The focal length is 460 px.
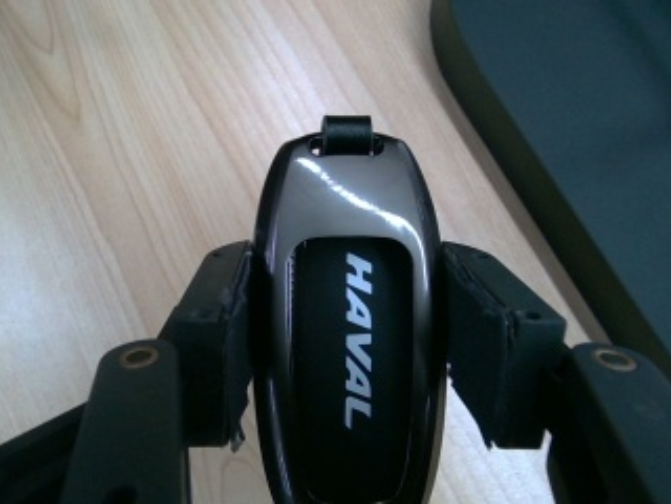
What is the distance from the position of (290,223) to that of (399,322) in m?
0.03

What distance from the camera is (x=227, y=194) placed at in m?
0.21

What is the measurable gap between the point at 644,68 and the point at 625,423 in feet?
0.78

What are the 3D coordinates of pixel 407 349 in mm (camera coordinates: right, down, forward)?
(13, 18, 84)

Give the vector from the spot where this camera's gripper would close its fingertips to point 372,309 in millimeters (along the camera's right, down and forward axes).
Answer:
(5, 4, -29)

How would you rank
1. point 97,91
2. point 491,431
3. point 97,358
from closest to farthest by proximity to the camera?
point 491,431 → point 97,358 → point 97,91

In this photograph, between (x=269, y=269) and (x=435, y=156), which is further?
(x=435, y=156)

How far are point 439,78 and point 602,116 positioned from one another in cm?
7.9

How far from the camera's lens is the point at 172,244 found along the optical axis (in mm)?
203

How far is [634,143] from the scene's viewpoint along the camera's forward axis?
222 mm

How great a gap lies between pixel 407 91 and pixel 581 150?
86mm

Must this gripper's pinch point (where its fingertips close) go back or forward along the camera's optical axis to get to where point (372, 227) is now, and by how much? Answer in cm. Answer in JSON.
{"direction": "back", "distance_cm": 3.0}

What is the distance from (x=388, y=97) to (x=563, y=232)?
0.10 metres

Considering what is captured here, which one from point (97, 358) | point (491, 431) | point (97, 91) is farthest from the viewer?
point (97, 91)

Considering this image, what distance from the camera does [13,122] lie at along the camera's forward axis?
0.21m

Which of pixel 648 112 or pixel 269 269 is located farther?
pixel 648 112

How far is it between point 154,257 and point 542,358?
17.4cm

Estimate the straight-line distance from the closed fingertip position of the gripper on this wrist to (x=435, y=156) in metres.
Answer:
0.12

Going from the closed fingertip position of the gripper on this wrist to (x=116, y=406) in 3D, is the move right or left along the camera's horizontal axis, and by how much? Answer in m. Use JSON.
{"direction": "left", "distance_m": 0.029}

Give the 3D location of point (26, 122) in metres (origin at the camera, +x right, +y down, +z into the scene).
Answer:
(-0.150, -0.063, 0.211)

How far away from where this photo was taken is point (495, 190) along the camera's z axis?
0.21 m

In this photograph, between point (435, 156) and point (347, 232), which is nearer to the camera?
point (347, 232)

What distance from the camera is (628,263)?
0.689 feet

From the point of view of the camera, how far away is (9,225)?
201 millimetres

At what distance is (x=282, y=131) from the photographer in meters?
0.22

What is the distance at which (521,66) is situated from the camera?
0.23 m

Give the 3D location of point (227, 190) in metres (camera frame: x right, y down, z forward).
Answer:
(-0.050, -0.029, 0.209)
